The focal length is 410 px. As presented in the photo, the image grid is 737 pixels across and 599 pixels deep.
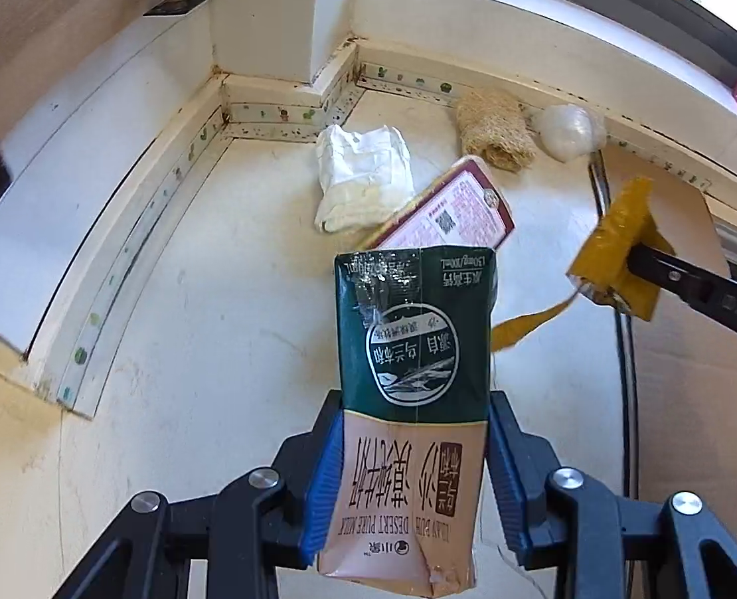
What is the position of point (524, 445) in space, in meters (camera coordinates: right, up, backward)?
(0.036, -0.035, -0.088)

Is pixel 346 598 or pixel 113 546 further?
pixel 346 598

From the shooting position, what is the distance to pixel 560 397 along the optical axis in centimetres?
22.7

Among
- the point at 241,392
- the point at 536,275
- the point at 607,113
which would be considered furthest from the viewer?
the point at 607,113

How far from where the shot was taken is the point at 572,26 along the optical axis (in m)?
0.286

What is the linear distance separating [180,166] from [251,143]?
0.208 feet

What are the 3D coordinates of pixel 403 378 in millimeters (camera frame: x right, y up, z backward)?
(9, -22, -113)

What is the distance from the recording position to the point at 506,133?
30.2cm

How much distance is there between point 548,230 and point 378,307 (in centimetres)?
22.6

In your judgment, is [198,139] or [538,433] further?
[198,139]

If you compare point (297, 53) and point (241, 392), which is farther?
point (297, 53)

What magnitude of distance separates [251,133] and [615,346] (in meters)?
0.323

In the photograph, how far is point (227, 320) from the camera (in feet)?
0.768

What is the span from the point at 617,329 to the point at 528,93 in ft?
0.798

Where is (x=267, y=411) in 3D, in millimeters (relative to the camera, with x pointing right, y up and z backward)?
(-55, -59, -211)

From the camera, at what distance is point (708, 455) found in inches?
8.02

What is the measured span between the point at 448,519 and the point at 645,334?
232mm

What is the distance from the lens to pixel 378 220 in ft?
0.785

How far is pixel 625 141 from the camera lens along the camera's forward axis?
35.2cm

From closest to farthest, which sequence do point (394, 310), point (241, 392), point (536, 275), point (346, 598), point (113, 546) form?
point (113, 546) → point (394, 310) → point (346, 598) → point (241, 392) → point (536, 275)

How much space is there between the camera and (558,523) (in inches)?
2.59

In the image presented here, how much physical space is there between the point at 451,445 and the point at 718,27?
61.9 centimetres

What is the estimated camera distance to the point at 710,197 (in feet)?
1.211
